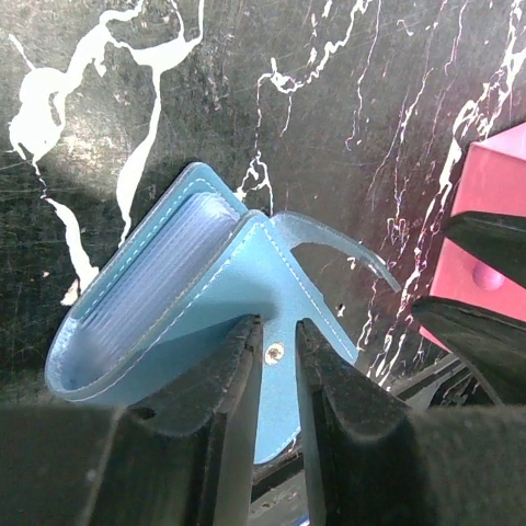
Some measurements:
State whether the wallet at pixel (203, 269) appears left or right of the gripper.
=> left
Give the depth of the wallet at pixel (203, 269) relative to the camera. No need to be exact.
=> about 12cm
